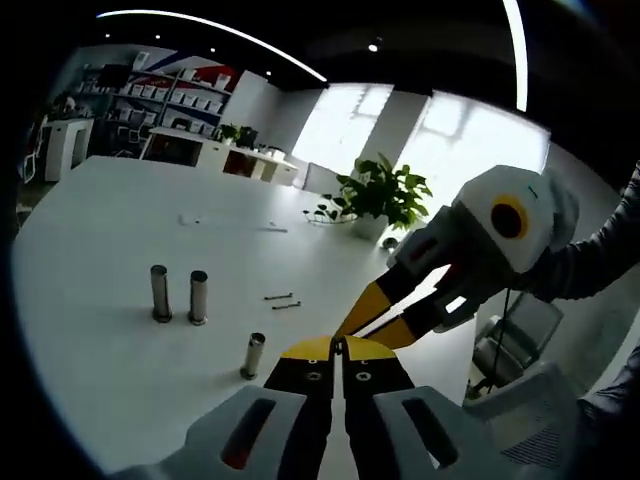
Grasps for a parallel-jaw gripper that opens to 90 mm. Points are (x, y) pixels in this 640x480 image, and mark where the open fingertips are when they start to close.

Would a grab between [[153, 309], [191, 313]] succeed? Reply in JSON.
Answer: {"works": false, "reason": "misses"}

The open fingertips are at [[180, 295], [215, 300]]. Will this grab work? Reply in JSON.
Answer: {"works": true}

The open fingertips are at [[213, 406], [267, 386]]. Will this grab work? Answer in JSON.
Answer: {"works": false, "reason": "misses"}

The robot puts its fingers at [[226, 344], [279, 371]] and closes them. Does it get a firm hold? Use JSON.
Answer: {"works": true}

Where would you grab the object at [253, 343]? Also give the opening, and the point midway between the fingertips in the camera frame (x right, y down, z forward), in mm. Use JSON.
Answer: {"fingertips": [[235, 350], [270, 363]], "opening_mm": 35, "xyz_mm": [-76, 105, 167]}

